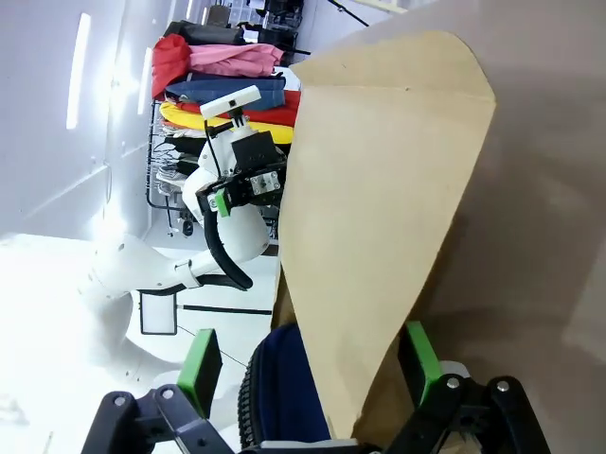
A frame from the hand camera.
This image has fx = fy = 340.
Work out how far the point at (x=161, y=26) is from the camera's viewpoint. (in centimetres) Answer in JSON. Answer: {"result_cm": 456.1}
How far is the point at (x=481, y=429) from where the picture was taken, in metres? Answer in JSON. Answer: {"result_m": 0.087}
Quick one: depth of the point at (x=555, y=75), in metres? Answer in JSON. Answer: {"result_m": 0.125}
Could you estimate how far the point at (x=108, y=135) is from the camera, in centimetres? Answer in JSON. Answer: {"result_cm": 353.0}
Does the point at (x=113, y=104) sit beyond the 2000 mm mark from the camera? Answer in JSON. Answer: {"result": true}
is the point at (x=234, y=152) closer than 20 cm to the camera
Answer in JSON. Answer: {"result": false}
